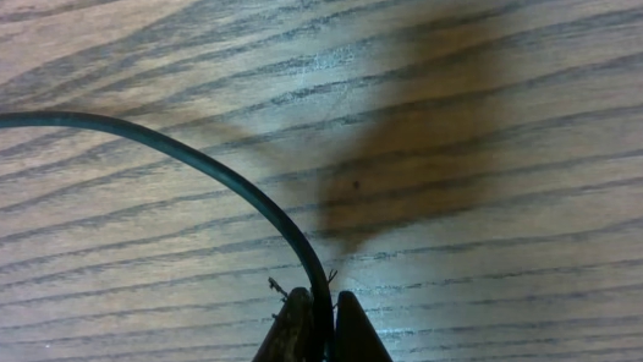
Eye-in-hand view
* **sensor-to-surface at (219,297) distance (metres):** 0.13
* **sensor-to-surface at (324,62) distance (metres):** 0.10
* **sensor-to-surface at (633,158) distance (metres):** 0.09
